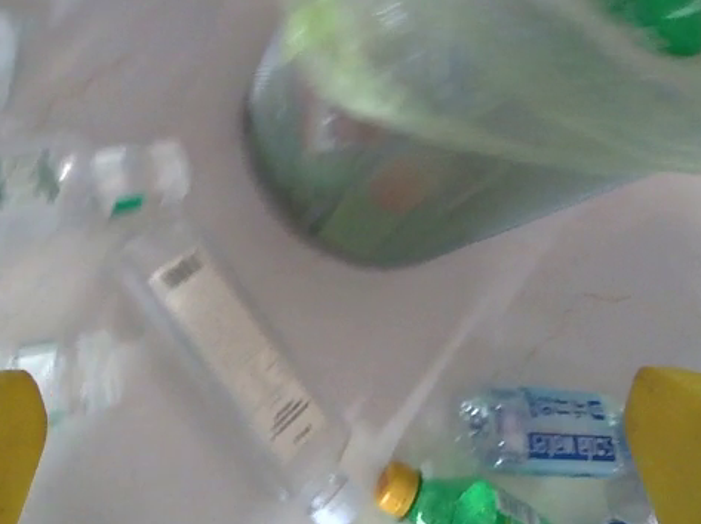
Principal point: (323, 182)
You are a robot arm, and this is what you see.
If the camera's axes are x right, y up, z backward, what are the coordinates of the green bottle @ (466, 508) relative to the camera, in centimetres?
(8.6, -19.8, -35.1)
